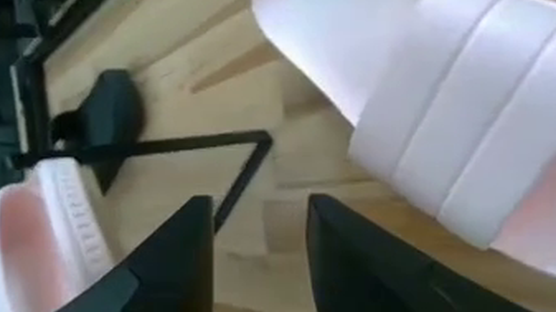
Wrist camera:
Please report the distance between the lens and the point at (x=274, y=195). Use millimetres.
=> Close to 392 mm.
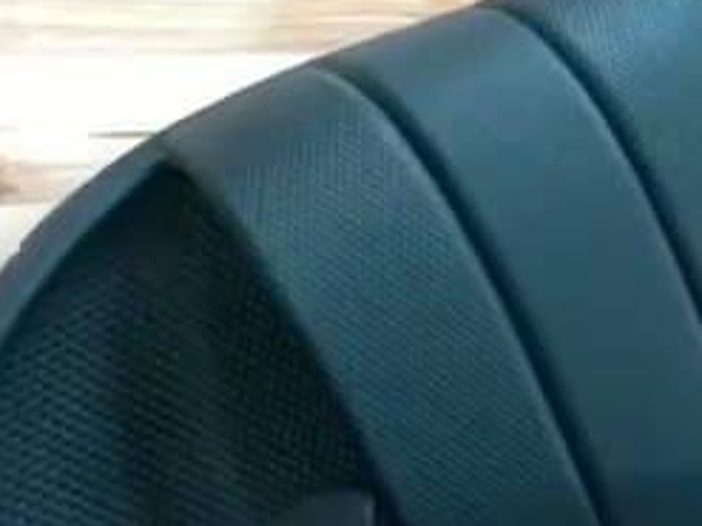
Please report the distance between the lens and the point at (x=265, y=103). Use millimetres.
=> Close to 113 mm.
